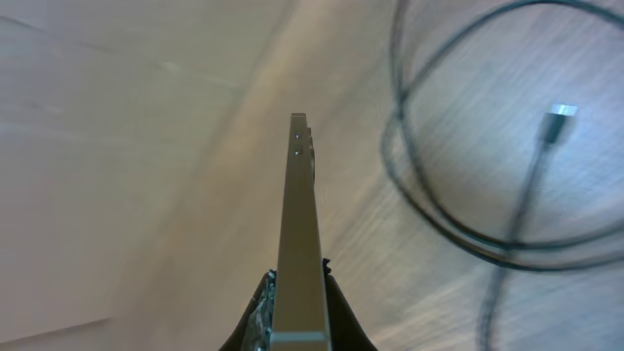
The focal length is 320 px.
Of the spot at pixel column 481, row 109 and the spot at pixel column 149, row 91, the more remote from the camera is the spot at pixel column 149, row 91.
Looking through the camera, the spot at pixel column 211, row 228 is about 53.5 cm away.
The distance from the camera to the spot at pixel column 453, row 289 is 26.5 cm.
